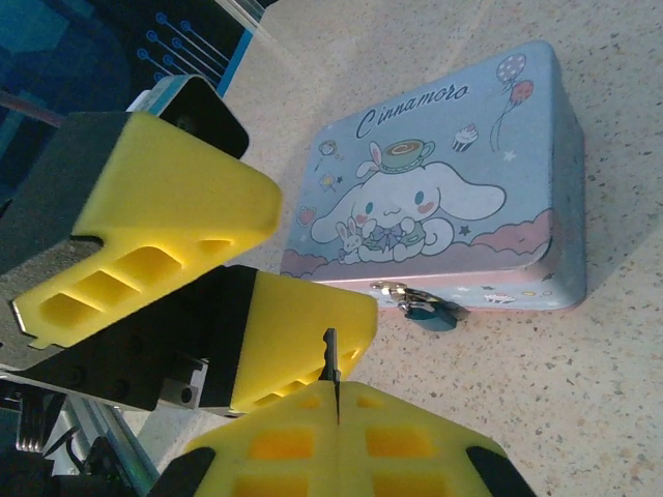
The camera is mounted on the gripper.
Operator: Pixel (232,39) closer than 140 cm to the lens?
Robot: Yes
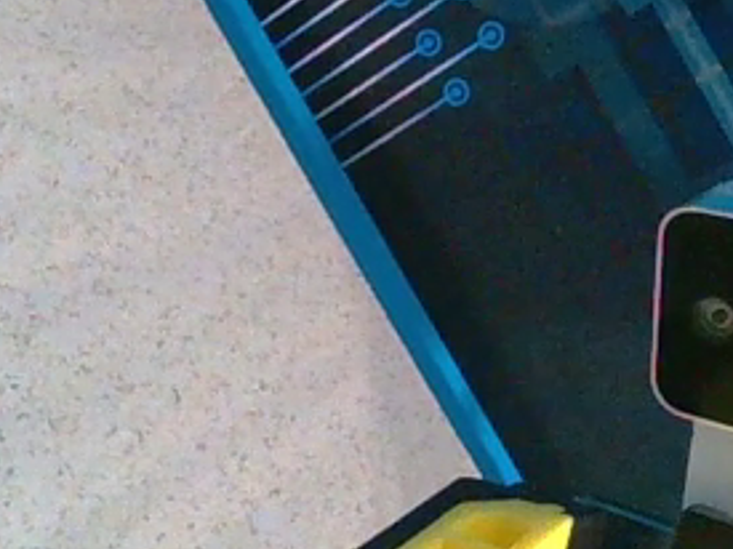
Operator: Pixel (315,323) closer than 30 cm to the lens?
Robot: No
